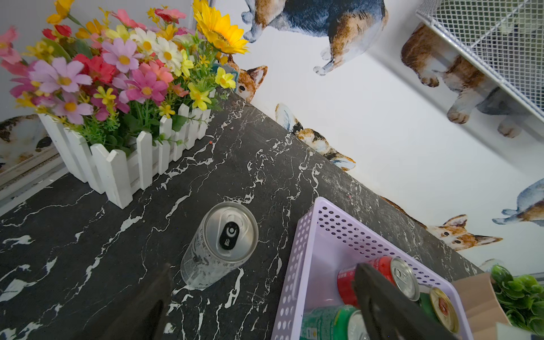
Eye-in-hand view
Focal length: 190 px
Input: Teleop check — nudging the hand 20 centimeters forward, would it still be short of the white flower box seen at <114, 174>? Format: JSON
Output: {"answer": false}
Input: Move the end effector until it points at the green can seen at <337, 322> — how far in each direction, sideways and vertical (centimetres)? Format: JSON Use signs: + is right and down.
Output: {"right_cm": 8.2, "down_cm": 16.2}
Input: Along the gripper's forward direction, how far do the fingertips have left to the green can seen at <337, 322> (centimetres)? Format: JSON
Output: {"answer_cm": 5.7}
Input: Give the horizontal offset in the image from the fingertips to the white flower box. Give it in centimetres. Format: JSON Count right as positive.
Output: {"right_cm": -17.0}
